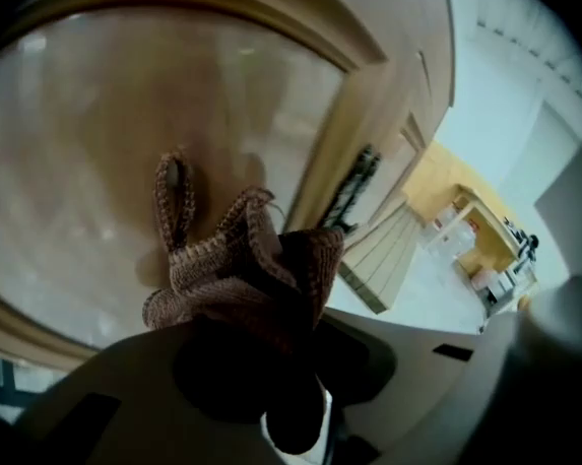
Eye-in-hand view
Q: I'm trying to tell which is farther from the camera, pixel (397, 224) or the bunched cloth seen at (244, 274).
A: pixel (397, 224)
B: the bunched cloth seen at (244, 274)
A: A
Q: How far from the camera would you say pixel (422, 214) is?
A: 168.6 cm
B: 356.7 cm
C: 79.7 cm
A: A
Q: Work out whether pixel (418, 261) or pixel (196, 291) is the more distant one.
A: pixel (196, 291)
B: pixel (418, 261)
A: B
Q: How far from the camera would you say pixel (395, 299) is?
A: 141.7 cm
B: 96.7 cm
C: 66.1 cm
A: C
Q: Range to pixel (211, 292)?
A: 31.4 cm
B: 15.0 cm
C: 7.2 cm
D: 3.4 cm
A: C
